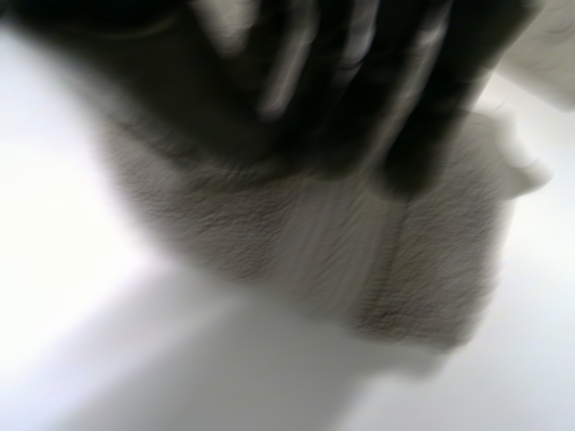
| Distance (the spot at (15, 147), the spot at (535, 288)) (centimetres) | 28 |
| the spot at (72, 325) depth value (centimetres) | 14 |
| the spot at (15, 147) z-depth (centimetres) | 18 |
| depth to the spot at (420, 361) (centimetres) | 17 |
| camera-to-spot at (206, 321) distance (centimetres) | 15 |
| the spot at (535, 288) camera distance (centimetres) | 22 |
